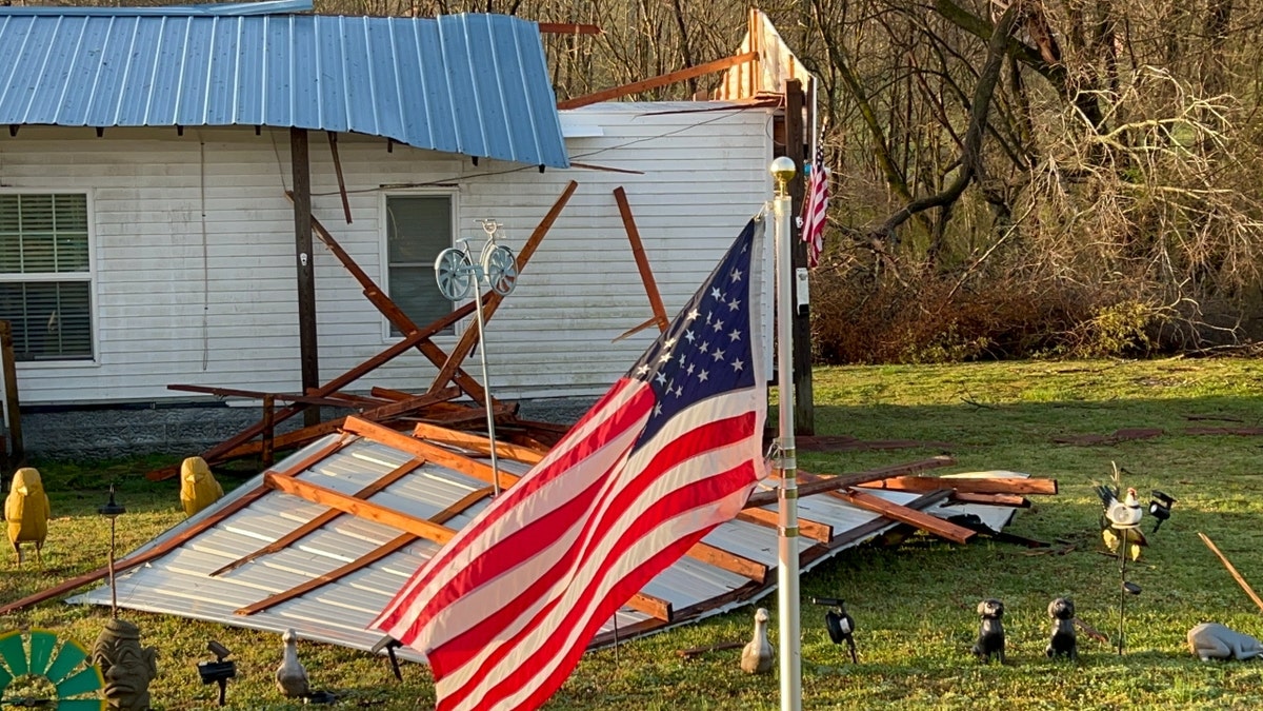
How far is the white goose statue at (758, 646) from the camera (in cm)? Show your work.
Endpoints: (762, 607), (756, 674)
Physical span ~ 31.9 cm
Span in the image = sqrt((762 - 756)**2 + (674 - 607)**2) = 67 px
Focal length ~ 1350 px
Depth = focal length * physical span / span in the image = 1350 * 31.9 / 67 = 642.8 cm
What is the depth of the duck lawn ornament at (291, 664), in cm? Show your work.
Endpoints: (284, 632), (303, 698)
Physical span ~ 31.8 cm
Span in the image = sqrt((303 - 284)**2 + (698 - 632)**2) = 69 px
Depth = focal length * physical span / span in the image = 1350 * 31.8 / 69 = 622.2 cm
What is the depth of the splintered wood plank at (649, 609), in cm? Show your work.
Endpoints: (631, 598), (673, 615)
Physical span ~ 24.1 cm
Span in the image = sqrt((673 - 631)**2 + (615 - 598)**2) = 45 px
Depth = focal length * physical span / span in the image = 1350 * 24.1 / 45 = 723.0 cm
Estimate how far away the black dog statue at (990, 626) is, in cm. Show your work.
Endpoints: (989, 598), (989, 662)
Physical span ~ 30.7 cm
Span in the image = 662 - 598 = 64 px
Depth = focal length * physical span / span in the image = 1350 * 30.7 / 64 = 647.6 cm
